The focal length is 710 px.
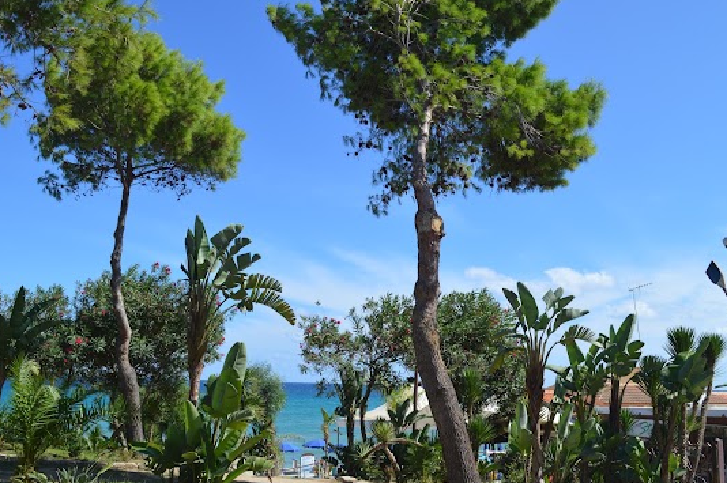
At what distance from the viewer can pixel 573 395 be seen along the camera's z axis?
1354 centimetres

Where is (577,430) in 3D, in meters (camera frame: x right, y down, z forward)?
(3.53, 3.12, 11.71)

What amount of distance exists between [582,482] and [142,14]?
10532 millimetres

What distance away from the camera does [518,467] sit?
1345cm

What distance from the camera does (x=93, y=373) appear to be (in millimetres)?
19157

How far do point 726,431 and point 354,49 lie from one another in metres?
12.2

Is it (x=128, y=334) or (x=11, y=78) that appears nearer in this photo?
(x=11, y=78)

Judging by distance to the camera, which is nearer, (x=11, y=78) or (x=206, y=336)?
(x=11, y=78)

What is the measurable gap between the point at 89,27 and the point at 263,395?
25.2 m

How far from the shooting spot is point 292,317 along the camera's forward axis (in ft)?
39.5

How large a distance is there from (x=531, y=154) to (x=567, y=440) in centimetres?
536

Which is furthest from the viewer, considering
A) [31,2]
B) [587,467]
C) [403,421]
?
[403,421]

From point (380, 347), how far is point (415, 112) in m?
7.21

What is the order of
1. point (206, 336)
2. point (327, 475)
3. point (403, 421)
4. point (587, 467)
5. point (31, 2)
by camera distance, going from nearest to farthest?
point (31, 2) → point (206, 336) → point (587, 467) → point (403, 421) → point (327, 475)

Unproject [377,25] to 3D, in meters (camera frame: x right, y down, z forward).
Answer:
(0.29, -4.32, 14.21)

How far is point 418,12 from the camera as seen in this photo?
46.4 ft

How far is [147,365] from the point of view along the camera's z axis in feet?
61.6

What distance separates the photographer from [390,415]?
51.5 ft

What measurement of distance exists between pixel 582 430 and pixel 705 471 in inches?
151

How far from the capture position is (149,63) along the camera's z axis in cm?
1641

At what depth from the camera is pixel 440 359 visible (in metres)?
11.3

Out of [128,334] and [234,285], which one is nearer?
[234,285]

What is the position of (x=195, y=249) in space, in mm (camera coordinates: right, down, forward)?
(-2633, 127, 11234)
